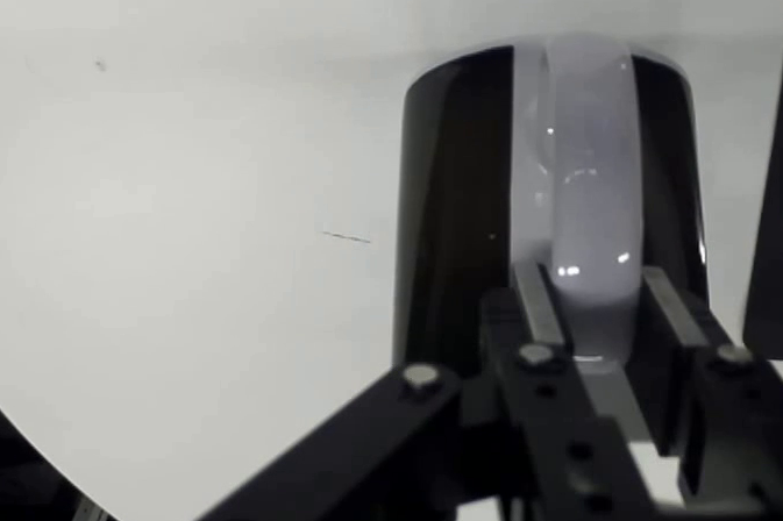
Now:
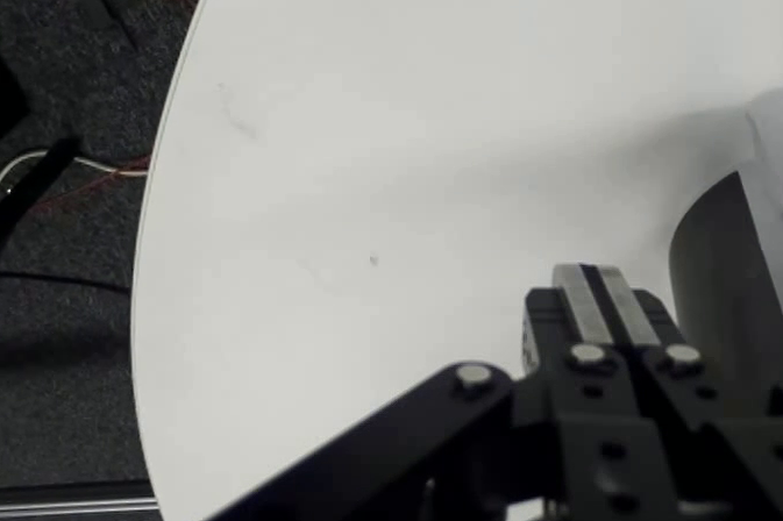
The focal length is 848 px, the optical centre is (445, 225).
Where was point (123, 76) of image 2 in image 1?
out of view
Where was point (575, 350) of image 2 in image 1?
on the gripper
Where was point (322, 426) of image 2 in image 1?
[76, 240]
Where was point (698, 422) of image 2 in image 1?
on the gripper
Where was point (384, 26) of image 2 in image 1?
out of view
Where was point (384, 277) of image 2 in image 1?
[112, 86]
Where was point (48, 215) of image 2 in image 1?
out of view
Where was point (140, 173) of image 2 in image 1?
out of view
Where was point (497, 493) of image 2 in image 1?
on the gripper
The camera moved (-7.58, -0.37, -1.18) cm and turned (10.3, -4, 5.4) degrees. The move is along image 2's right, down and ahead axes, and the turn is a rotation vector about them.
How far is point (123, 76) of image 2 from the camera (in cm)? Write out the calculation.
Match in image 1: out of view, so can't triangulate
Estimated depth: about 114.7 cm
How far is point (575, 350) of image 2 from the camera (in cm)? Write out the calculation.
Match in image 1: it moves with the camera, so can't triangulate
Estimated depth: about 13.1 cm
